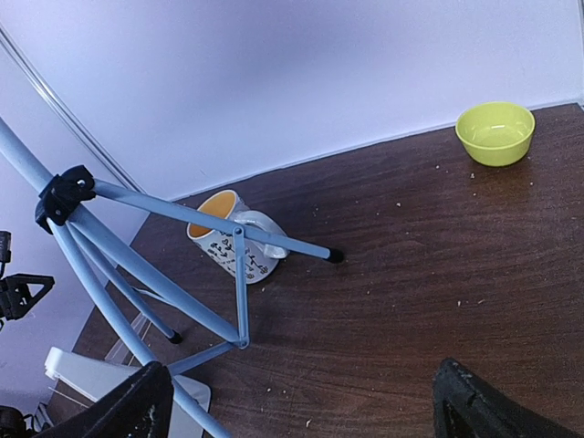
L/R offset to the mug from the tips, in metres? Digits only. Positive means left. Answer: +0.044
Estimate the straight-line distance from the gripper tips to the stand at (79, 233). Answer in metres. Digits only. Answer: 0.221
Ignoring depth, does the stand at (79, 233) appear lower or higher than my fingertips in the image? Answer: higher
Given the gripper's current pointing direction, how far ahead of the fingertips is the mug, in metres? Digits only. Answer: 0.308
